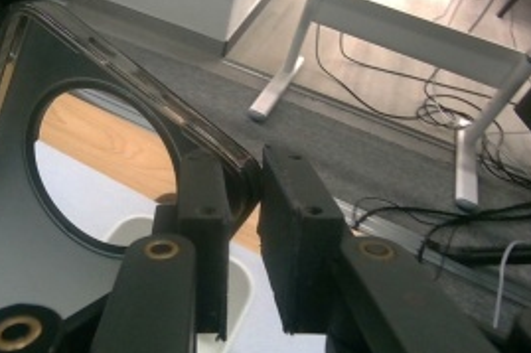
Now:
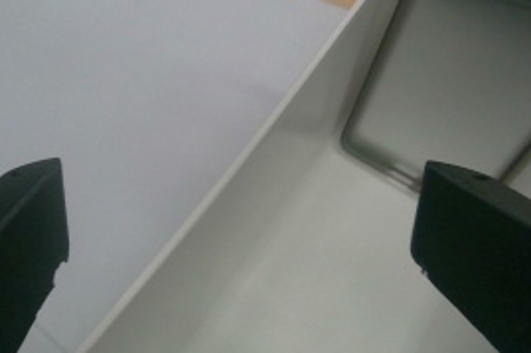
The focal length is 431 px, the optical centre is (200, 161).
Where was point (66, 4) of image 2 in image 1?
out of view
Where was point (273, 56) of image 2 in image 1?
hidden
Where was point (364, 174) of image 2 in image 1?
hidden
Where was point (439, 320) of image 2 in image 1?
out of view
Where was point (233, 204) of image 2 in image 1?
out of view
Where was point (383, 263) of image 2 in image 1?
out of view
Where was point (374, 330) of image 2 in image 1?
out of view
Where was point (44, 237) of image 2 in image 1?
on the gripper
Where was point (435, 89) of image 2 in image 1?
hidden
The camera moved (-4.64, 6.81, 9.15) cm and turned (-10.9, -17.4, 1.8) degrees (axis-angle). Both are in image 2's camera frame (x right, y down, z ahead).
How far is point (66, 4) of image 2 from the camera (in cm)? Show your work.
Match in image 1: out of view, so can't triangulate
Depth ≈ 37.2 cm
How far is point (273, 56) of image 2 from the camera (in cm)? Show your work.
Match in image 1: hidden, so can't triangulate
Depth ≈ 31.2 cm
